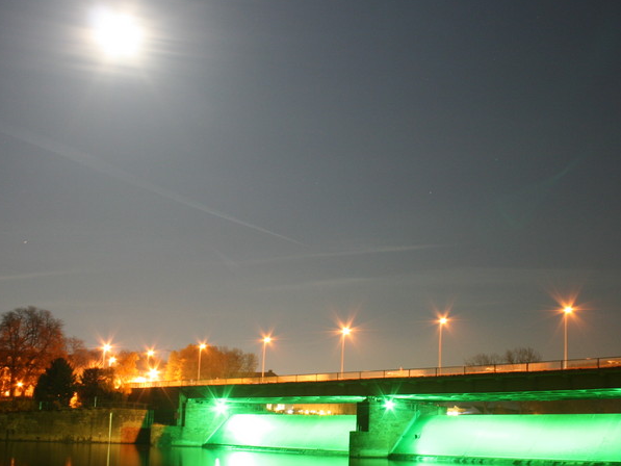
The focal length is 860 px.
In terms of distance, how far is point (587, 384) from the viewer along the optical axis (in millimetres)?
68942

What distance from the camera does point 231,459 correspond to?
79769mm

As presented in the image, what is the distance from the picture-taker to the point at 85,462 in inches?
2637

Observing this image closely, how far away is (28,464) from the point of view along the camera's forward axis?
61.8 metres

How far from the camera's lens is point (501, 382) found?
7603 centimetres

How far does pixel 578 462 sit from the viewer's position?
7081 cm

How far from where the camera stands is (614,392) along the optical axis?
70564 millimetres

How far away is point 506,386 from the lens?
75.5 m
